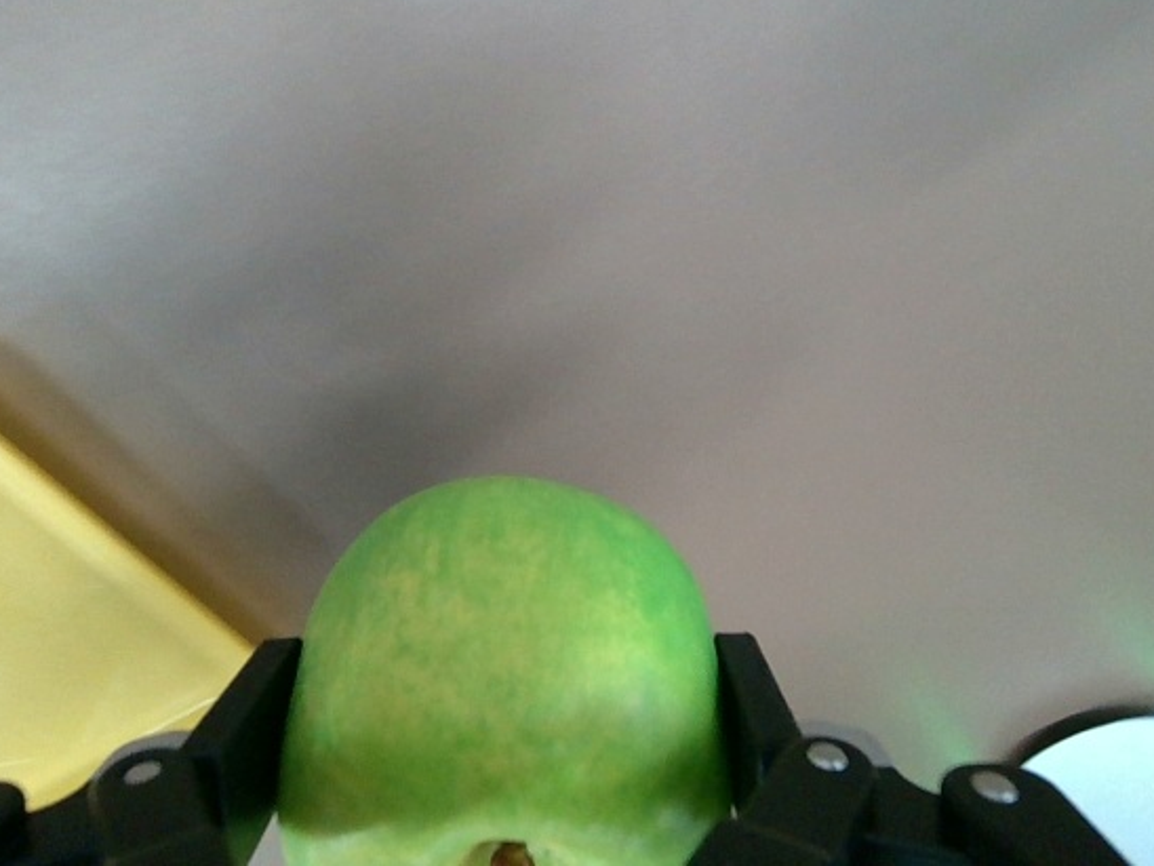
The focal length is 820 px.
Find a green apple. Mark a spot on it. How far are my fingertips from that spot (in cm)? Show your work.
Where the fingertips would meet: at (509, 660), depth ~ 16.4 cm
Green apple: at (504, 702), depth ~ 12.1 cm
Ahead = object depth - fingertip depth = 12.1 - 16.4 = -4.3 cm
Right of the fingertips ~ 0.2 cm
Down from the fingertips ~ -0.9 cm
Distance = sqrt(ahead**2 + right**2 + down**2) = sqrt((-4.3)**2 + 0.2**2 + (-0.9)**2) = 4.4 cm
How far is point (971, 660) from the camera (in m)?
0.484
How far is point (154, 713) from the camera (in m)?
0.451
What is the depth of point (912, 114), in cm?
31.9
